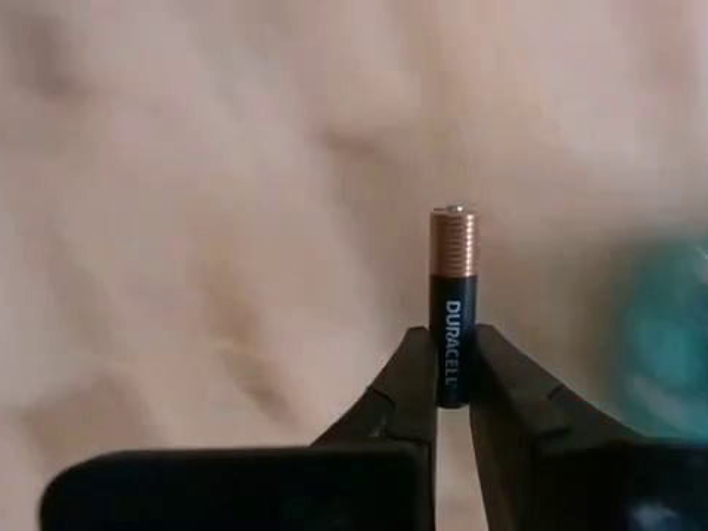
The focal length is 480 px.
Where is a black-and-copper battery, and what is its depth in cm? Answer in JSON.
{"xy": [452, 325], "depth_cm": 9.7}
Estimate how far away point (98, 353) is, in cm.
16.4
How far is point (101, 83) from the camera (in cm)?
15.3
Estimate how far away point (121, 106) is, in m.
0.15
